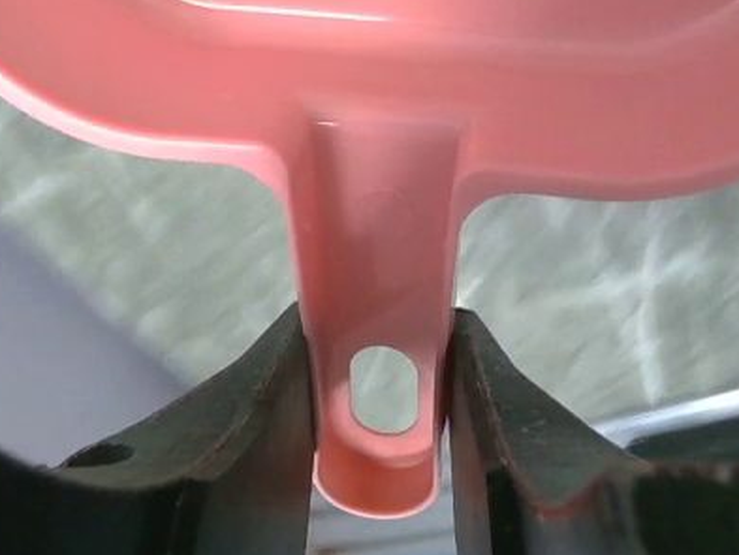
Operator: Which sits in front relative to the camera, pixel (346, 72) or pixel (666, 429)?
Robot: pixel (346, 72)
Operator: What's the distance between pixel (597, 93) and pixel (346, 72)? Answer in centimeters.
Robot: approximately 3.8 cm
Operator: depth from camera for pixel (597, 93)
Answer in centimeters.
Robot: approximately 10.6 cm
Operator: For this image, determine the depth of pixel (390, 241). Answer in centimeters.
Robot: approximately 11.4 cm
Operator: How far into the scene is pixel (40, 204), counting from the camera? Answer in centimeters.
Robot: approximately 27.3 cm
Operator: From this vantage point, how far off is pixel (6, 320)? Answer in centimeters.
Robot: approximately 31.9 cm
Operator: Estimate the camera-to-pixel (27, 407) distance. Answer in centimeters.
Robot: approximately 31.5 cm
